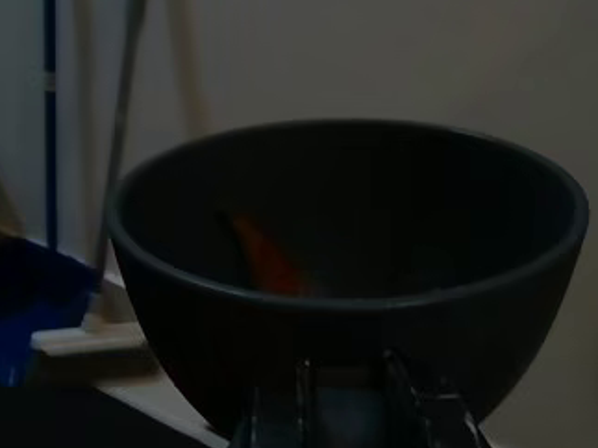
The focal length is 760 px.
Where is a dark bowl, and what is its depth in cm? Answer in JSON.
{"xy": [417, 243], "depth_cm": 18.8}
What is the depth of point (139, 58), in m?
1.086
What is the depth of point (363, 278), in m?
0.194
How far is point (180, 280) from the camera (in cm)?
11.6
